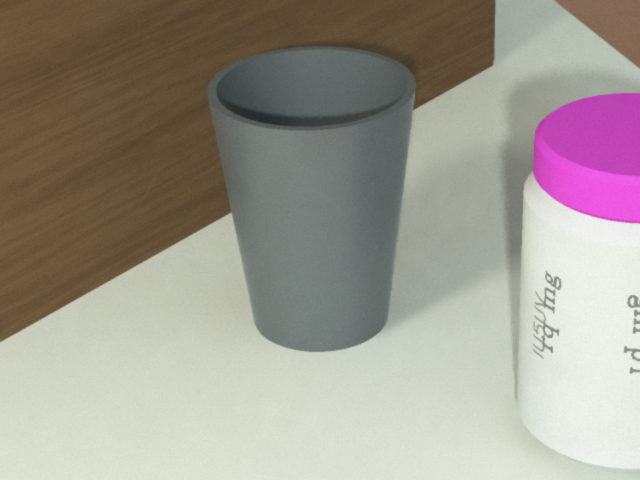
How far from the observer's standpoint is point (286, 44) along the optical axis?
0.641m

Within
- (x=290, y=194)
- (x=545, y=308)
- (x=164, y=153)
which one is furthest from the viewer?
(x=164, y=153)

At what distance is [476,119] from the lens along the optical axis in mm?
716

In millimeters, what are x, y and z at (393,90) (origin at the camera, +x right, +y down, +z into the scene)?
(26, -52, 544)

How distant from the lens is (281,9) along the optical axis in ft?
2.073

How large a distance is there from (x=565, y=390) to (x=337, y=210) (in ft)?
0.323

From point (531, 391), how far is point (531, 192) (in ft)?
0.215

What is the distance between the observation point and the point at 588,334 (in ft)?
1.505

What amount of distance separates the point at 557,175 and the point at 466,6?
0.995 ft

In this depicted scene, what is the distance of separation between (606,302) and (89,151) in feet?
0.697

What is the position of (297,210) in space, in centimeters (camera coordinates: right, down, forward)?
(-0.7, -1.0, 51.6)

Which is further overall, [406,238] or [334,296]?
[406,238]

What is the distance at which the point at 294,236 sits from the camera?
20.58 inches

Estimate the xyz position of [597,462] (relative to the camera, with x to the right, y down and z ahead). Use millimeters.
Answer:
(86, 69, 479)

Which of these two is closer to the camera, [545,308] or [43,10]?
[545,308]

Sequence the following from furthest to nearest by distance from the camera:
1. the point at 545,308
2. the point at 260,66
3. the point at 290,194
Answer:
the point at 260,66 → the point at 290,194 → the point at 545,308

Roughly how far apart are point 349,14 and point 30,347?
20.9 centimetres

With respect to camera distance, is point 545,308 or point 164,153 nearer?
point 545,308

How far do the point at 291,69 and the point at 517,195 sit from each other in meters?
0.137

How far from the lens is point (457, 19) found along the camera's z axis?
73.4 centimetres

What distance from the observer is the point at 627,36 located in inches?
114.77

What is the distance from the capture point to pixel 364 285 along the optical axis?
540 millimetres

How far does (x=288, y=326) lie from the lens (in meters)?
0.548
